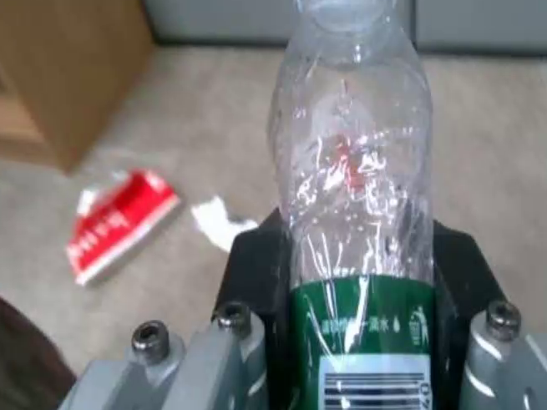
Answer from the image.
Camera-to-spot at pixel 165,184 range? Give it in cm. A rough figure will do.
67 centimeters
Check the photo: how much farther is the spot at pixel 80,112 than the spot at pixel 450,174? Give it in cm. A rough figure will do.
21 centimeters
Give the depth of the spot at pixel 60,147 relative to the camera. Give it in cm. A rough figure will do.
77 centimeters
